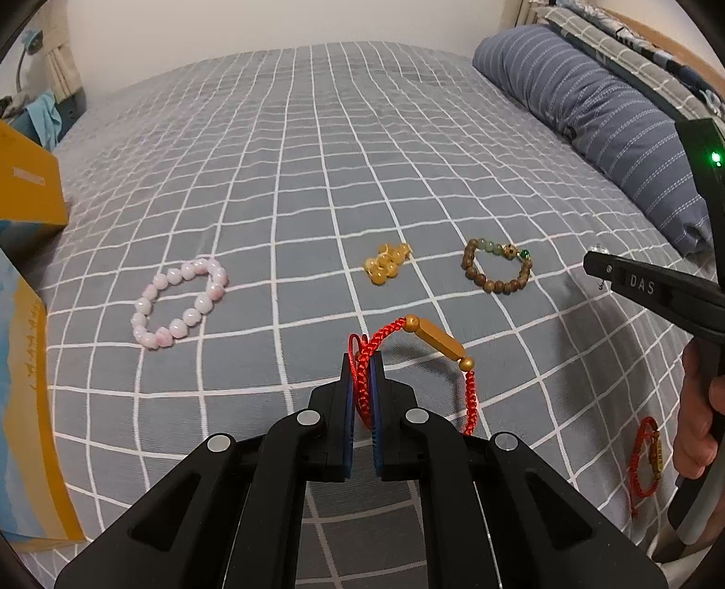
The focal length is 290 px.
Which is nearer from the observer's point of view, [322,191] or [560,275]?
[560,275]

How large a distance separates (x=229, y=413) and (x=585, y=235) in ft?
1.18

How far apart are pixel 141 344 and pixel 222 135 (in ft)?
1.13

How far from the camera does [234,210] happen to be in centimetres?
22.9

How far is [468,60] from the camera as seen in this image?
71.2 centimetres

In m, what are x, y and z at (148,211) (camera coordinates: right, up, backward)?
(-0.225, 0.087, -0.229)

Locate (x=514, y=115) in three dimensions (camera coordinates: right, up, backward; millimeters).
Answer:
(372, 436, -525)

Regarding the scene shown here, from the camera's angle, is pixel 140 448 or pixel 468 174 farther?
pixel 468 174

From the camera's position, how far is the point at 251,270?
18.7 centimetres

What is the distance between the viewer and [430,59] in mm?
655

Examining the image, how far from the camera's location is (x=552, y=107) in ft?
1.52

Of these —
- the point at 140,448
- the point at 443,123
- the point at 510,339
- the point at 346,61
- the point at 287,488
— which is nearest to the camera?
the point at 287,488

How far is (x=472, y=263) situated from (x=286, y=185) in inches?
7.26

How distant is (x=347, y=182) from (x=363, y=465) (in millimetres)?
241

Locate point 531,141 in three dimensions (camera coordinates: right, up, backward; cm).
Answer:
(33.2, 30.0, -43.0)

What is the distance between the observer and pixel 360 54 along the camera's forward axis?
615 millimetres

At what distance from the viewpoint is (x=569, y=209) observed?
0.27m

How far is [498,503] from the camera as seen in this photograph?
4.6 centimetres

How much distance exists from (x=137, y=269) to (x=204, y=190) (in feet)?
0.38

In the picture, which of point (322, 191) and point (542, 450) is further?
point (322, 191)

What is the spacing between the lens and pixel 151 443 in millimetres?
112

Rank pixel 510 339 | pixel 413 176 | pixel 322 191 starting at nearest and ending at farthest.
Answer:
pixel 510 339 < pixel 322 191 < pixel 413 176

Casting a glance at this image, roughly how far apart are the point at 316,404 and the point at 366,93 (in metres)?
0.61
